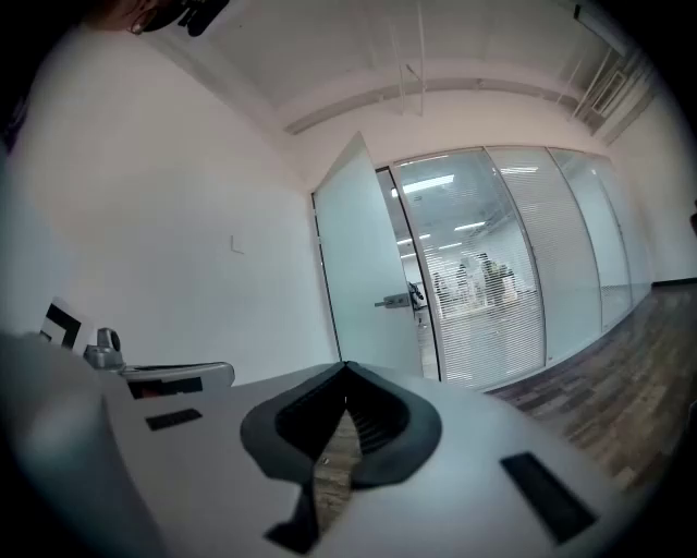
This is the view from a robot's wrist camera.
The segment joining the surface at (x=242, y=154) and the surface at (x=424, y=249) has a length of 1.6 metres.
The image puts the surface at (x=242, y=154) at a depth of 0.8 metres.
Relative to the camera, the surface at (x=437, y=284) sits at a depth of 1.3 metres.
